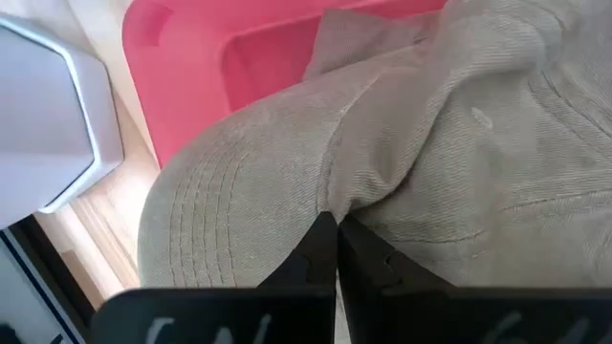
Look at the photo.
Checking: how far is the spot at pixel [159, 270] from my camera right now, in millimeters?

The spot at pixel [159, 270] lies at roughly 114 mm from the camera.

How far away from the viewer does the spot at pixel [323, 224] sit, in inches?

The z-distance from the camera to the spot at pixel [323, 224] is 4 in.

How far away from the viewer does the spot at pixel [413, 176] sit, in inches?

The spot at pixel [413, 176] sits 4 in from the camera.

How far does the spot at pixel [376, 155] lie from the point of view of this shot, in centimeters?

In this image, the depth of the spot at pixel [376, 155] is roughly 10 cm.

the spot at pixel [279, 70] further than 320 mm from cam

No

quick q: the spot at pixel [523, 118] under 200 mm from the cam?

Yes

